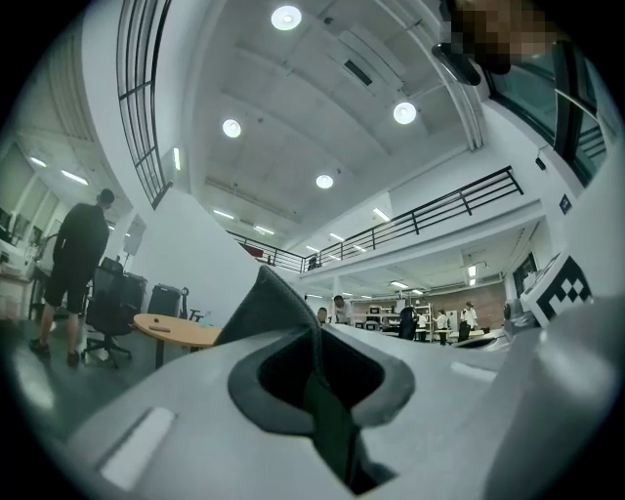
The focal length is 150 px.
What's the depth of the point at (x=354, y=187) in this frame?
Looks like 4.78 m.
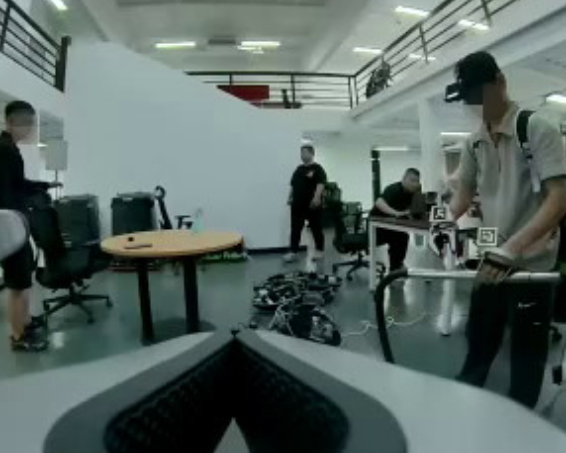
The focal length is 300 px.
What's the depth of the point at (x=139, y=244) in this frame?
Looks like 1.69 m.
